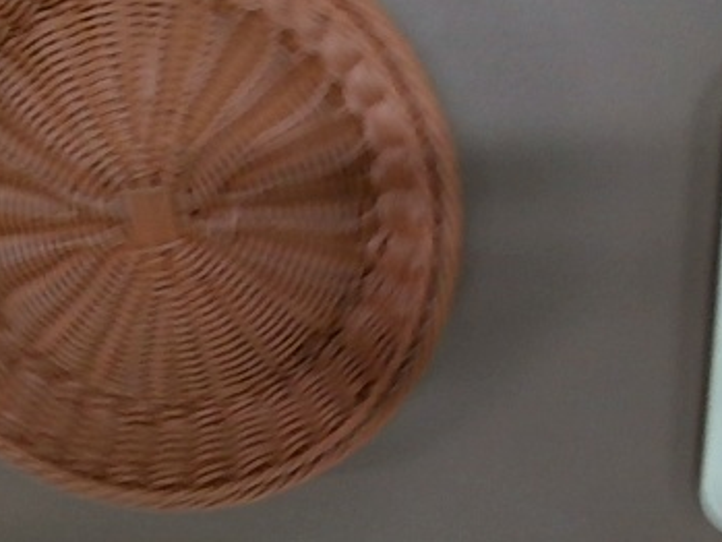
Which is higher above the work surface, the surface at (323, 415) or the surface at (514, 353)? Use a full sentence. The one that's higher is the surface at (323, 415).
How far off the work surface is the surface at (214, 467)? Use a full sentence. Relative to the work surface, the height of the surface at (214, 467) is 1.6 inches.
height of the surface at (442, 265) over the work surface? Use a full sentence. Measured up from the work surface, the surface at (442, 265) is at 2.3 inches.
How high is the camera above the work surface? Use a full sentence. The camera is 15.8 inches above the work surface.
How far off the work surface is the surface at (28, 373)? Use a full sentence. Relative to the work surface, the height of the surface at (28, 373) is 0.8 inches.
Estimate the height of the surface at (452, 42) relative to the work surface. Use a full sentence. Measured up from the work surface, the surface at (452, 42) is at 0.0 inches.
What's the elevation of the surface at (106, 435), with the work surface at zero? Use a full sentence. The surface at (106, 435) is 1.1 inches above the work surface.
